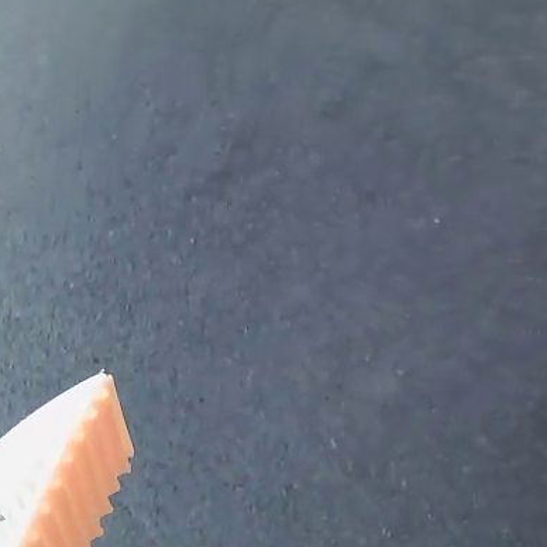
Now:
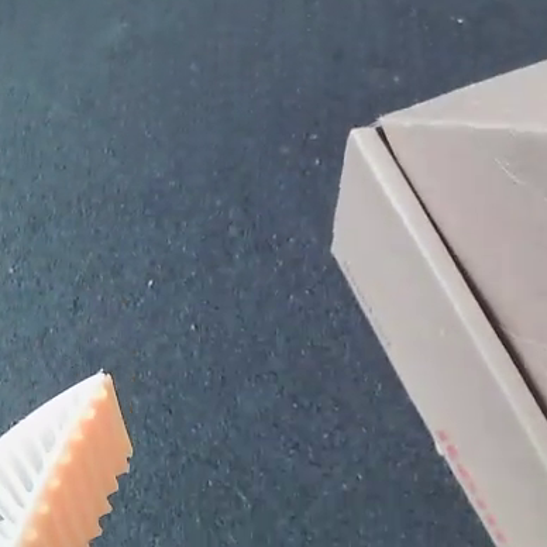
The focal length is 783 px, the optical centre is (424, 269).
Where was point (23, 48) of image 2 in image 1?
[272, 379]
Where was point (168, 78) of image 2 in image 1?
[454, 450]
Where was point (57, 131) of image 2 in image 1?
[324, 498]
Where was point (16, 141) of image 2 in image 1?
[273, 500]
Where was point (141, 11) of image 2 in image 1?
[418, 356]
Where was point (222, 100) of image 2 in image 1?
[514, 484]
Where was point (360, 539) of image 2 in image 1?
out of view
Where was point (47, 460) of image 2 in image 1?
on the gripper
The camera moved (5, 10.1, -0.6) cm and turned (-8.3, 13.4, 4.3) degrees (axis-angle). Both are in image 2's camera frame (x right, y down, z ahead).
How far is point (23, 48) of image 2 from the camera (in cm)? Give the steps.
In image 1: (272, 379)
Lens distortion: too large to triangulate
Depth ≈ 27.6 cm
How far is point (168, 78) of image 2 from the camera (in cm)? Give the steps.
In image 1: (454, 450)
Lens distortion: too large to triangulate
Depth ≈ 28.3 cm
